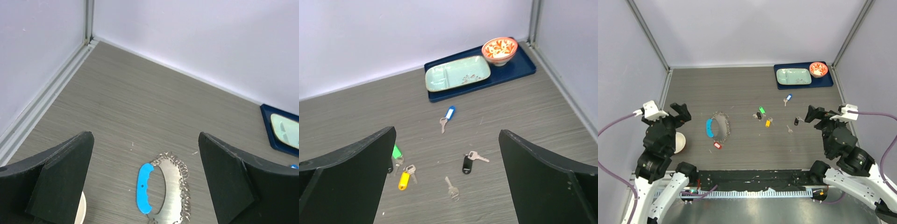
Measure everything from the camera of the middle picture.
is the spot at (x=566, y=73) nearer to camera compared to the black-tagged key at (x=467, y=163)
No

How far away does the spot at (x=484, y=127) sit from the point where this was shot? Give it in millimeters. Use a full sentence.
From the lens, the spot at (x=484, y=127) is about 499 mm away.

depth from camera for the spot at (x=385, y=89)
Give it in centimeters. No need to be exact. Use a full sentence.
The camera is separated from the spot at (x=385, y=89) by 70 cm.

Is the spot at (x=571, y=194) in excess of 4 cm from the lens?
Yes

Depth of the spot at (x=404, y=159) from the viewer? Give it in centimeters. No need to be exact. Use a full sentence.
The camera is separated from the spot at (x=404, y=159) by 49 cm.

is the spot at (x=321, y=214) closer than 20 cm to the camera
Yes

